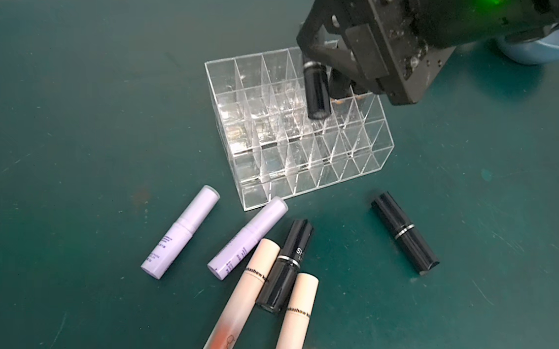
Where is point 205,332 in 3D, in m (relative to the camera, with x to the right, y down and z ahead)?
(-0.054, 0.112, 0.245)

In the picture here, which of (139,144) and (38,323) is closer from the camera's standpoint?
(38,323)

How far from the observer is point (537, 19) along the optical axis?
12.0cm

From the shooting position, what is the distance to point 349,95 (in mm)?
257

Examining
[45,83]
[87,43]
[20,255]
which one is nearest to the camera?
[20,255]

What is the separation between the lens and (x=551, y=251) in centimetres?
29.0

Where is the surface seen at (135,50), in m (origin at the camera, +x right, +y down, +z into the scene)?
(-0.151, -0.121, 0.386)

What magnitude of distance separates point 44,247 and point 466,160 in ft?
1.291

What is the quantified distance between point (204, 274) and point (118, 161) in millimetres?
127

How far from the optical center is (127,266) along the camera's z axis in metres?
0.267

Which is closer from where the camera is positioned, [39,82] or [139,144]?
[139,144]

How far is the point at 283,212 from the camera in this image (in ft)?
0.954

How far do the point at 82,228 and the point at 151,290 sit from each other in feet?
0.251

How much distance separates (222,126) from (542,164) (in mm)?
347

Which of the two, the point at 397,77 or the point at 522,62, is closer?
the point at 397,77

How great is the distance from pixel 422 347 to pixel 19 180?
35.5 centimetres

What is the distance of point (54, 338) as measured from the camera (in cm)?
23.9

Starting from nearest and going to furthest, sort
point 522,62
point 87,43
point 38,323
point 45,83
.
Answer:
point 38,323, point 45,83, point 87,43, point 522,62

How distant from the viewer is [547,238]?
0.976 feet

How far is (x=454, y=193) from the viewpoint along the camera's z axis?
318mm

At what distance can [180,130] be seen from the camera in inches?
13.23

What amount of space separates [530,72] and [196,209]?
44.9 cm

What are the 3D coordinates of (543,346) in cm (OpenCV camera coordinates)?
(22.4, 13.6, 24.6)
